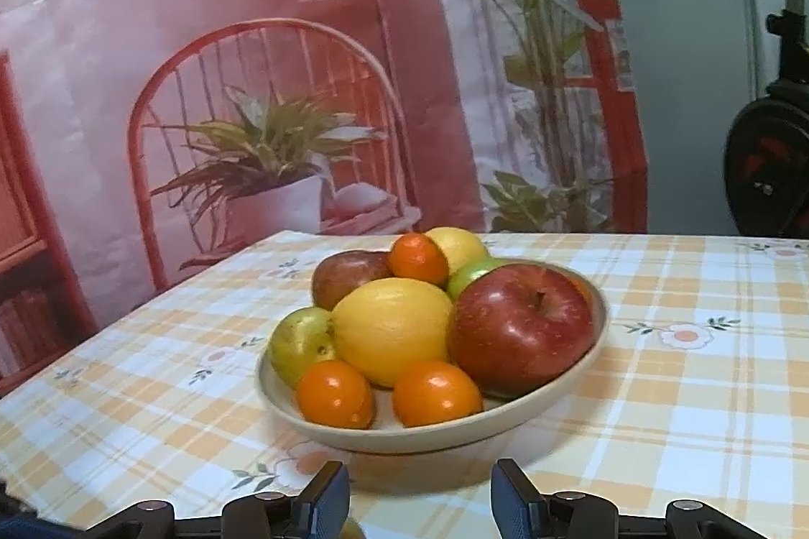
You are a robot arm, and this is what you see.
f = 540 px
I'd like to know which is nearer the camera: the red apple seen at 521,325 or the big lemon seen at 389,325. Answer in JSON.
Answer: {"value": "red apple"}
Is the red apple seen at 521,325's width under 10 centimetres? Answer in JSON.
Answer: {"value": true}
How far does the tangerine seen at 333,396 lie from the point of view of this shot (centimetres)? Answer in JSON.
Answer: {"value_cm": 24.1}
